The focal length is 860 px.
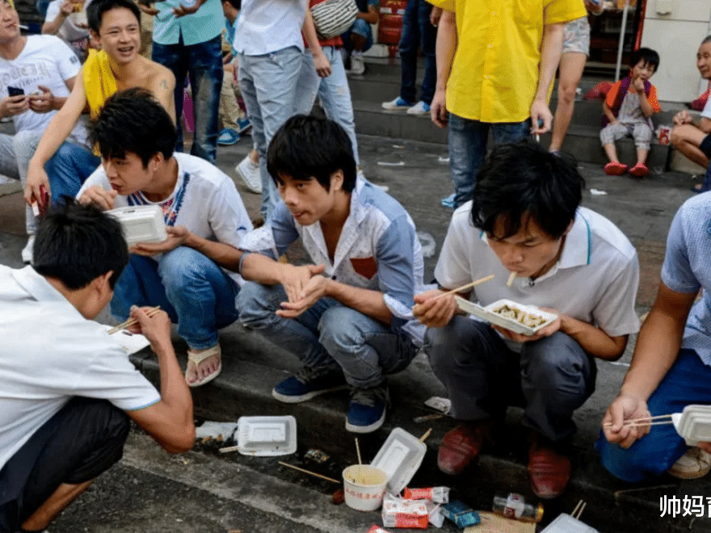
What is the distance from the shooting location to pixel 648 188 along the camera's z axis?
6.03 meters

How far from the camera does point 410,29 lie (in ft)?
24.5

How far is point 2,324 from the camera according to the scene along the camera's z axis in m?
2.22

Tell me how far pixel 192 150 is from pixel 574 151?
3.06 metres

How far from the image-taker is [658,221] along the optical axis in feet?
17.2

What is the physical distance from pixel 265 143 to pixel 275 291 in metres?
1.86

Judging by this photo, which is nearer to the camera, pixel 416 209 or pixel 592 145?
pixel 416 209

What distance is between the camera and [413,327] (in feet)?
9.95

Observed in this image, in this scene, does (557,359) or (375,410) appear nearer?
(557,359)

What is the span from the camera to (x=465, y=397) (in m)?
2.77

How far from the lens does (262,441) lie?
318 centimetres

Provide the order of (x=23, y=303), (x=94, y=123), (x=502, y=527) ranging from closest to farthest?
(x=23, y=303) → (x=502, y=527) → (x=94, y=123)

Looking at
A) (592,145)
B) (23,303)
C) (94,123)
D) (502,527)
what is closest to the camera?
(23,303)

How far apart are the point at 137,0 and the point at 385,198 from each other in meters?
3.56

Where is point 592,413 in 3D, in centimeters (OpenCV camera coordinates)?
(84, 52, 304)

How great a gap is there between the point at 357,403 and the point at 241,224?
877 millimetres

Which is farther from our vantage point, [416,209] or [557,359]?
[416,209]

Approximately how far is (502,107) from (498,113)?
0.12 ft

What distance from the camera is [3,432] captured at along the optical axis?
2.31 m

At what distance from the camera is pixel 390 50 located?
898 cm

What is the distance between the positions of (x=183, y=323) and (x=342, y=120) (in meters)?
2.23

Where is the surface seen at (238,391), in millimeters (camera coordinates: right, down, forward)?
(-454, 486, 3359)

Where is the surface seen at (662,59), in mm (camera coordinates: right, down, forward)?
(2566, -1734, 7159)
